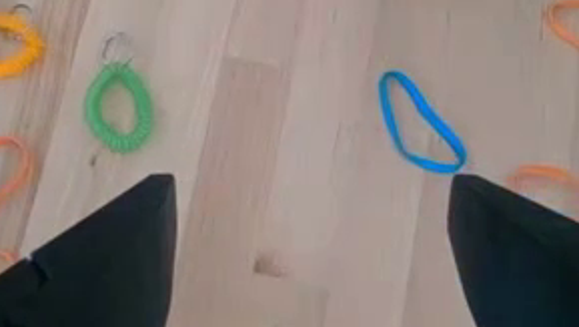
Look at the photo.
### Report the depth value at the spot at (169,109). Tell me briefly.
Depth: 412mm.

### Depth estimate for the spot at (261,159), please. Tell me briefly.
Close to 414mm.

### Say the depth of the spot at (477,281). Tell me briefly.
Looks like 100mm.

### How far back from the spot at (91,317) is the spot at (13,111) along the optical axis? Tell me briefly.
Around 337mm deeper.

